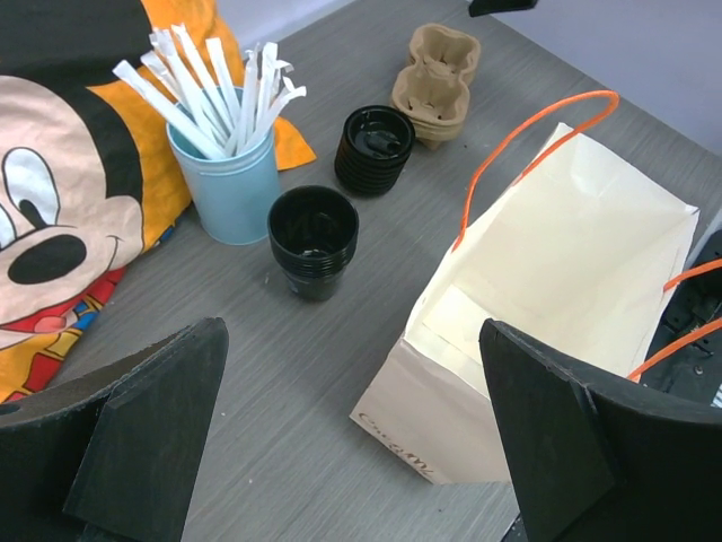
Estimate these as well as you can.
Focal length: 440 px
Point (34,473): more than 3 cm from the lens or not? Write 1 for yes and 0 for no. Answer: 1
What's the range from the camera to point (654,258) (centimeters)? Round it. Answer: It's about 31 cm away.
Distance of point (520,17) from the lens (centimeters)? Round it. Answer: It's 81 cm away.
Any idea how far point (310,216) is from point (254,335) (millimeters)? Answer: Somewhere around 151 mm.
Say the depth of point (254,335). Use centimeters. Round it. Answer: 50 cm or so.
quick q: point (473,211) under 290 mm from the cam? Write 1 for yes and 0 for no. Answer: 0
